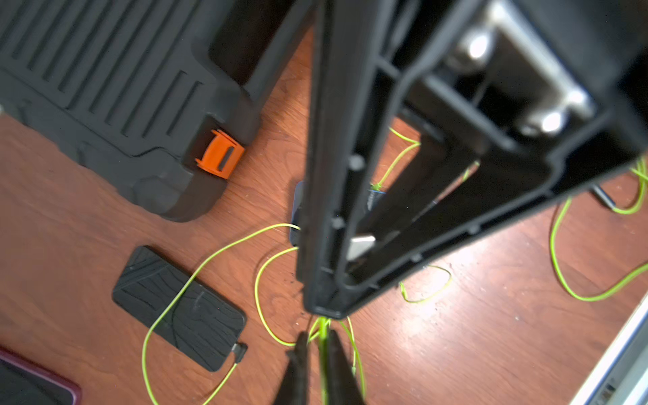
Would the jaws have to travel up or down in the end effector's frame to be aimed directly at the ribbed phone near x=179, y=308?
down
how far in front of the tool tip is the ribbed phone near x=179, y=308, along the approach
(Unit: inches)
4.8
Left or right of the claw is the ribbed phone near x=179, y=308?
left
